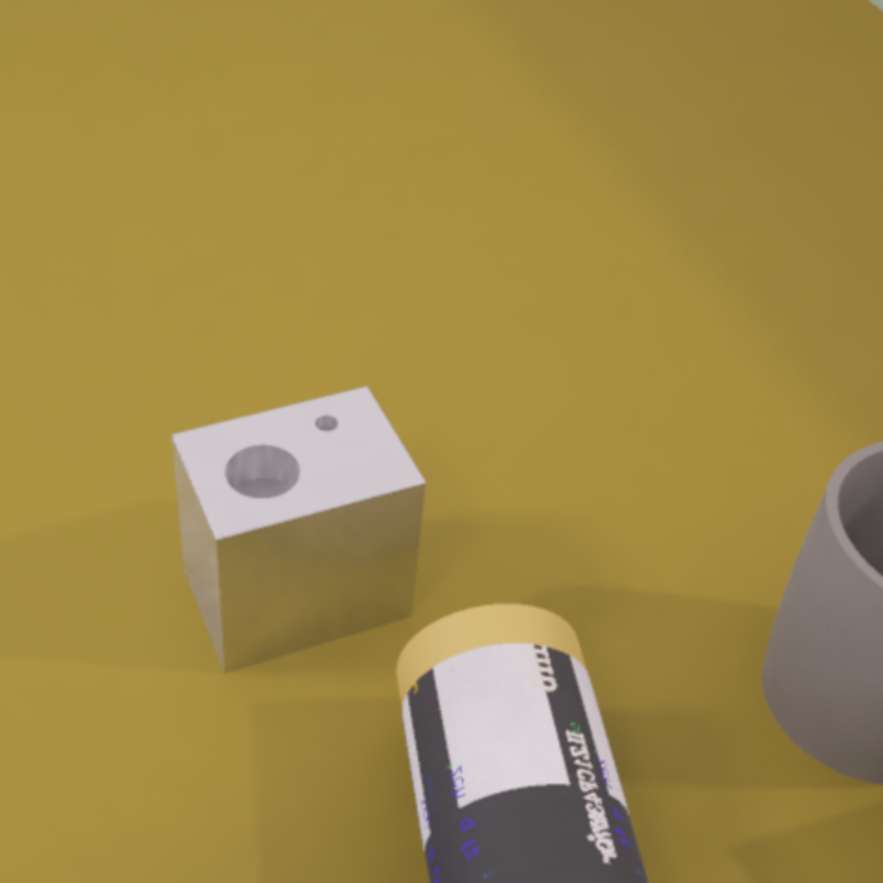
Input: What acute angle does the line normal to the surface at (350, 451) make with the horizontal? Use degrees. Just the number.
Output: 90
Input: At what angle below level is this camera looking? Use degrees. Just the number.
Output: 44
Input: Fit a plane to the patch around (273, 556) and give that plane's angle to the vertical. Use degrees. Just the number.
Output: 0
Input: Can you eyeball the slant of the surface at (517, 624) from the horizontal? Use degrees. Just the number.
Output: 9
